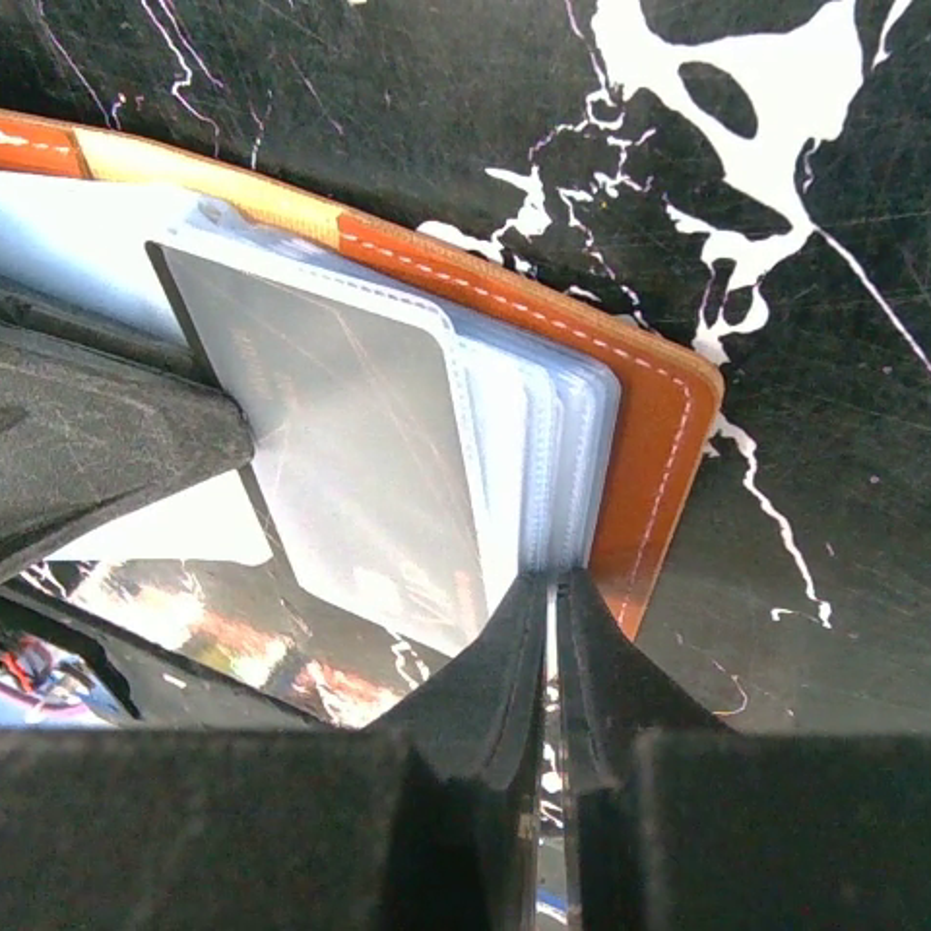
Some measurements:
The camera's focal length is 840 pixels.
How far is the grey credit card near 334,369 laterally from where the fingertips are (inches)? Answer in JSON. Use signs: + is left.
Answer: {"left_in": 1.3}
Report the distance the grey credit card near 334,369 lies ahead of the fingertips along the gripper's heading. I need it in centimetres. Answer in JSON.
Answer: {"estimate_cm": 1.4}
